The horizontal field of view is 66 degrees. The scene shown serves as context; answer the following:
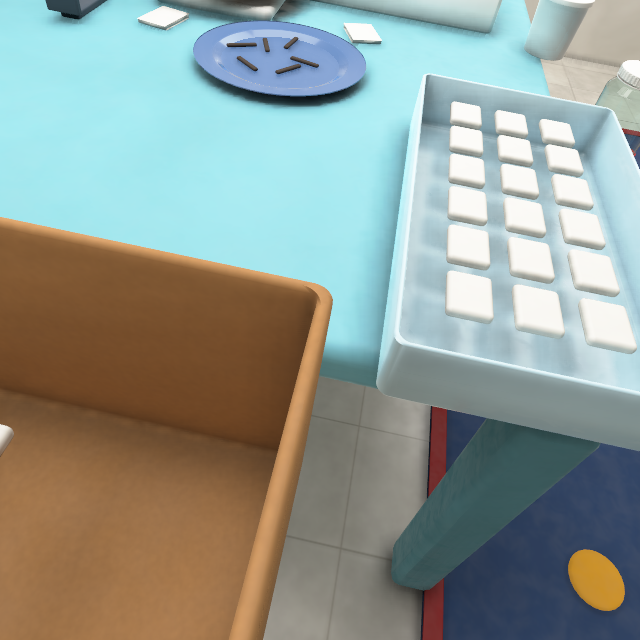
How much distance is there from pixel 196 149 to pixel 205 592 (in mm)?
548

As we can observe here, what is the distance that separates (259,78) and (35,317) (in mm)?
649

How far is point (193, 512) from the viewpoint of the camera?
0.36 m

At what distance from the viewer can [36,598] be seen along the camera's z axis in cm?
31.6

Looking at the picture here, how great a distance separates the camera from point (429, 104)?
759 mm

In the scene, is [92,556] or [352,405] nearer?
[92,556]

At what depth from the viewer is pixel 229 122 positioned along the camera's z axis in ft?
2.40

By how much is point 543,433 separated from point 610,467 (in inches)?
35.78

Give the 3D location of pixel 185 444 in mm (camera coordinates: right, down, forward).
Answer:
(-107, 99, 394)

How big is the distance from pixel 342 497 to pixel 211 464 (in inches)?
32.39

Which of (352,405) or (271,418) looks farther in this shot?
(352,405)

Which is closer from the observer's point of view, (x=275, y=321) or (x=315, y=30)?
(x=275, y=321)

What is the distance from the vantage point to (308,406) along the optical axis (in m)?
0.21

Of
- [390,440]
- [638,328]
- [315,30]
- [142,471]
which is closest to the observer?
[142,471]

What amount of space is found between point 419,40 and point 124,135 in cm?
66.6

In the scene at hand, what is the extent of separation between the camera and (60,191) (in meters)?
0.59

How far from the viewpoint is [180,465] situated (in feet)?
1.25

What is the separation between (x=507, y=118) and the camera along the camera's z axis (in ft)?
2.30

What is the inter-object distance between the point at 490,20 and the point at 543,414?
3.215 feet

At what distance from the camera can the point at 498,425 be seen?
1.970 ft

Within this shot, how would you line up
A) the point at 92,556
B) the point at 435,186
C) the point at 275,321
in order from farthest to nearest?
the point at 435,186 > the point at 92,556 > the point at 275,321

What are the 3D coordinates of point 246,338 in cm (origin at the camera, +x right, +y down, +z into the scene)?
(-4.3, 1.1, 29.2)

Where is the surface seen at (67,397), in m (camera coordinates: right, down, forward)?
(-0.200, 0.061, 0.393)
